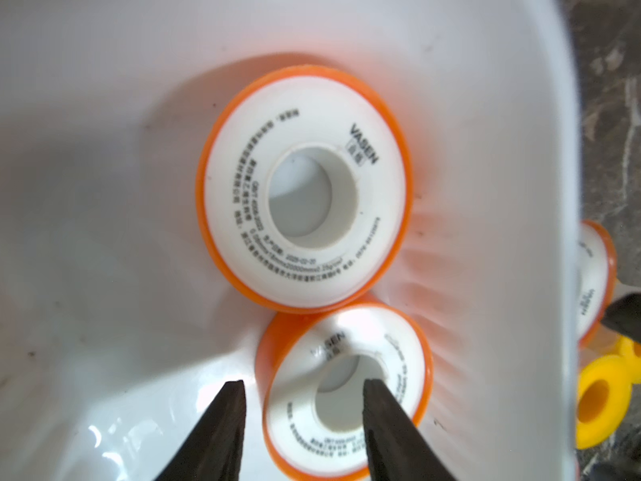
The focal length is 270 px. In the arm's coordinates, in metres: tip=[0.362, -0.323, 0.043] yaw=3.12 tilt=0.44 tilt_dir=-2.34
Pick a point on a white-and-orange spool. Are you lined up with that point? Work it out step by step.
White-and-orange spool: at (307, 112)
Going straight down, the gripper lands at: (301, 390)
Gap right in the image ≈ 0.000 m
Gap up in the image ≈ 0.087 m
Image right, in the arm's axes = (cos(yaw), sin(yaw)) = (cos(3.12), sin(3.12)) = (-1.000, 0.022)
Image up, in the arm's axes = (-sin(yaw), cos(yaw)) = (-0.022, -1.000)
Move = gap right * image right + gap up * image up = 0.000 * (-1.000, 0.022) + 0.087 * (-0.022, -1.000) = (-0.002, -0.087) m
Goal = tip + move = (0.362, -0.323) + (-0.002, -0.087) = (0.360, -0.410) m
Distance to move = sqrt((-0.002)^2 + (-0.087)^2) = 0.087 m
Lined up (within 0.02 m)? 0.087 >= 0.02, so no
